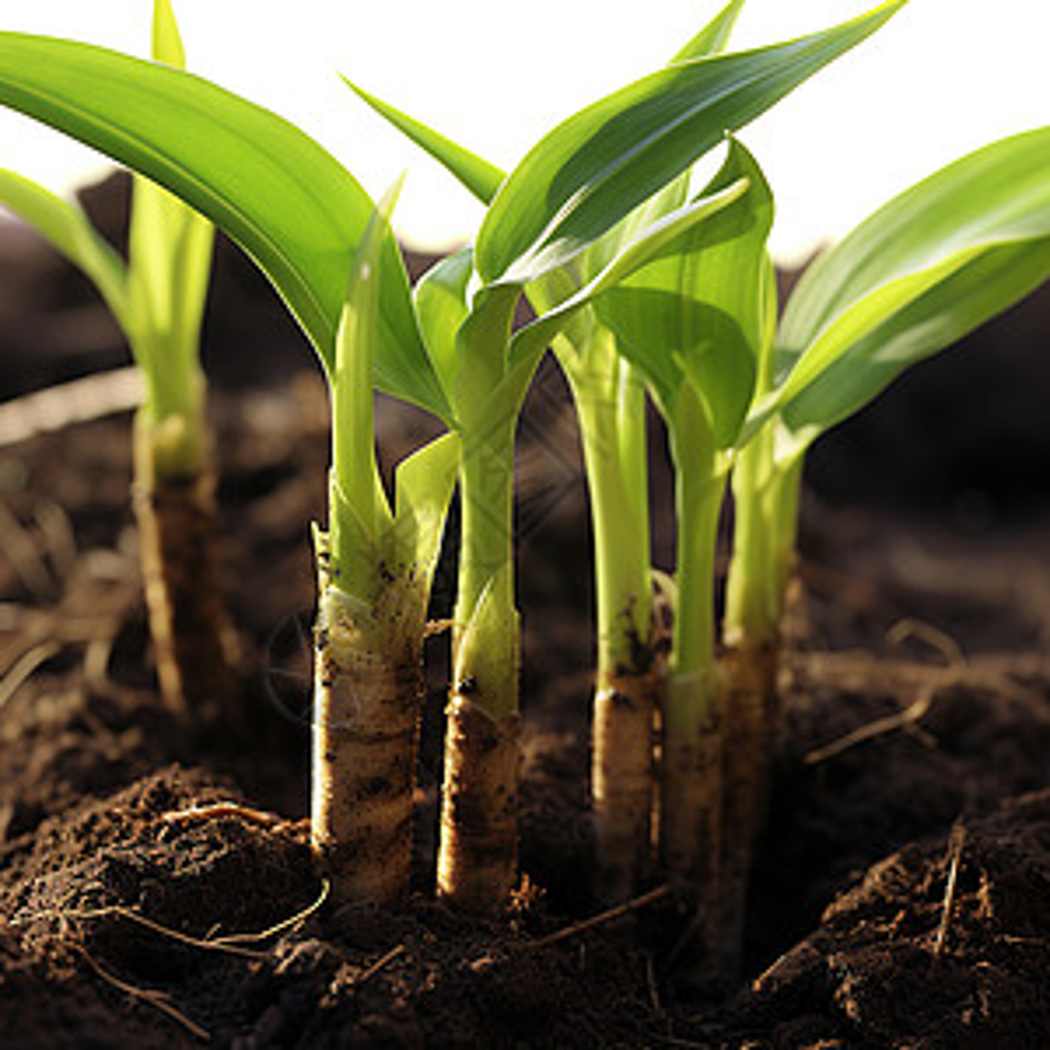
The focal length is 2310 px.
Work out how far the young plant shoot at pixel (701, 428) is from the camera's viewpoint. Tell me briefly.
Answer: About 0.539 meters.
What's the biggest dimension of the plant stalk at pixel (698, 677)? Tell me briefly.
Answer: I'd put the plant stalk at pixel (698, 677) at 0.139 meters.
ok so the young plant shoot at pixel (701, 428) or the pale green stem at pixel (617, 509), which is the big one
Tell me briefly.
Answer: The young plant shoot is larger.
Can you estimate how wide the pale green stem at pixel (617, 509) actually is? Tell me briefly.
Answer: Looks like 0.014 meters.
The plant stalk at pixel (698, 677) less wide than 0.03 meters?
Answer: yes
